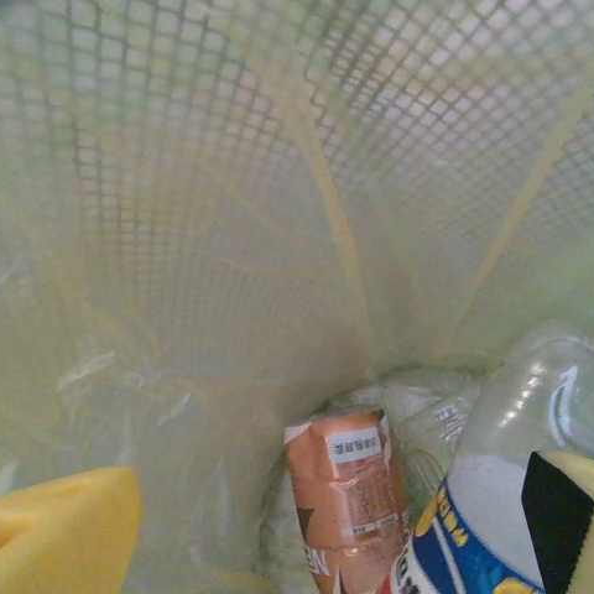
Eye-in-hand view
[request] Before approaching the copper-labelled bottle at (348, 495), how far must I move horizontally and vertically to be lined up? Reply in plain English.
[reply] Getting the TCP in line with the copper-labelled bottle at (348, 495) takes 0.4 inches to the right and 4.5 inches down.
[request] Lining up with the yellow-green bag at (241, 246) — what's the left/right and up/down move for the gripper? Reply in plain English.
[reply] In the plane perpendicular to the gripper's axis, the tool must move to align with the yellow-green bag at (241, 246) by 0.8 inches to the left and 1.3 inches up.
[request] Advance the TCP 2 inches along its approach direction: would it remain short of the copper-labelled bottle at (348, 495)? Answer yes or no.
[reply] yes
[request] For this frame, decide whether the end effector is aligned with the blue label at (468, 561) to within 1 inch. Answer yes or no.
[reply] no
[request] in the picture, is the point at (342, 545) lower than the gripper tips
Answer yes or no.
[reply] Yes.
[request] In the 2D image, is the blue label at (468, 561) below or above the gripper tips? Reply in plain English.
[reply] In the 2D image, the blue label at (468, 561) is below the gripper tips.
